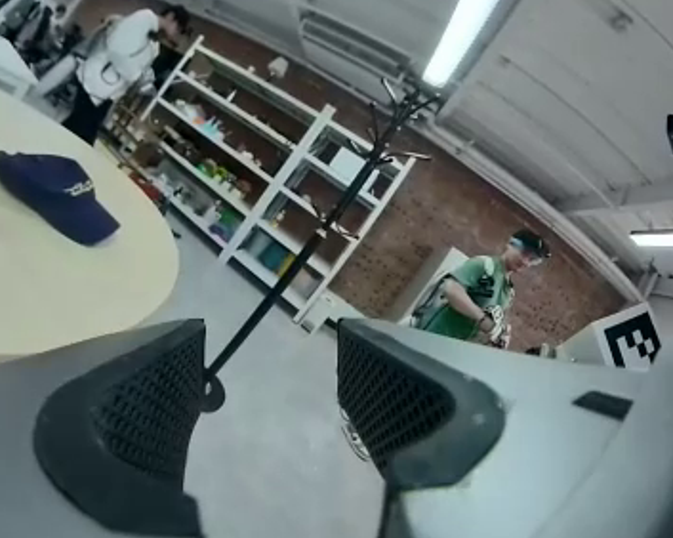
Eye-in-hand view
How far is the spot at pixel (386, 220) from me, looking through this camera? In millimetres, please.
I'd say 3414 mm.

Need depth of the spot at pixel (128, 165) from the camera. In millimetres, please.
2488 mm, roughly.

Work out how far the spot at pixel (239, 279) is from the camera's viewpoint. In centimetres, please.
About 283.7 cm.

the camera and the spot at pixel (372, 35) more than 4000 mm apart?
no

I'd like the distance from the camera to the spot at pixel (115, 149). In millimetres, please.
The camera is 2658 mm from the spot at pixel (115, 149).

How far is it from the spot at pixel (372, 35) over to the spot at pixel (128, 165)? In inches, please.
Estimated: 115.8 in.

